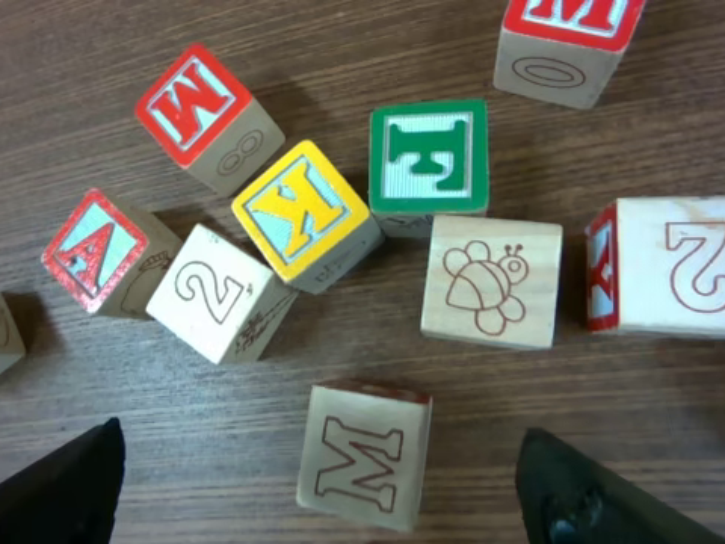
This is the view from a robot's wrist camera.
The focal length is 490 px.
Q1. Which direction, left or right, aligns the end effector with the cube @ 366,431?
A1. right

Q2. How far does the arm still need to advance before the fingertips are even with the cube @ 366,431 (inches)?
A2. ~0.9 inches

